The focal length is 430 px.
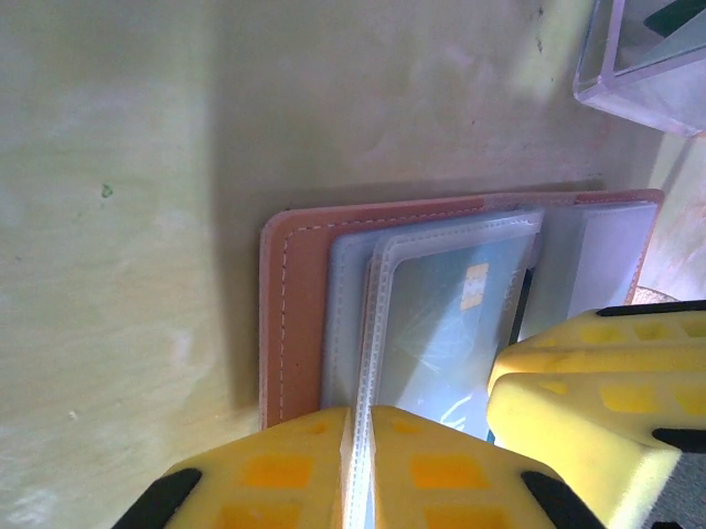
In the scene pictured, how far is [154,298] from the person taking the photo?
0.067m

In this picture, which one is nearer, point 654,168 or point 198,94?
point 198,94

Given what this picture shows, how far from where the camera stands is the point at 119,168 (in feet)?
0.192

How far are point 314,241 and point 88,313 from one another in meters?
0.036

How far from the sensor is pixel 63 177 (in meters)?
0.055

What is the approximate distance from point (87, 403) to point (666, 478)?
0.099 m

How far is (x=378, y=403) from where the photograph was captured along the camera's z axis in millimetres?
93

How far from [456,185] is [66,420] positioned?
0.089 meters

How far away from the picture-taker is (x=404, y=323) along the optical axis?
3.50 inches

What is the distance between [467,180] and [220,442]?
0.080m

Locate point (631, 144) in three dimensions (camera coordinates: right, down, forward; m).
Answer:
(0.102, -0.044, 0.157)

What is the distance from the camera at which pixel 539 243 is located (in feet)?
0.398

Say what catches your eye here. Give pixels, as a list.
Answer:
- clear inner pocket [370,331]
- clear plastic tray [640,61]

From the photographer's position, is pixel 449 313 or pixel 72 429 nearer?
pixel 72 429

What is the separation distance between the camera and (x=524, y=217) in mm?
109

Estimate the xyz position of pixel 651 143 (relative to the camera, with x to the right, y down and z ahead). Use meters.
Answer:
(0.117, -0.047, 0.169)

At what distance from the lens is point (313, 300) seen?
0.080 m

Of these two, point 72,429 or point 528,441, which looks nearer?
point 72,429
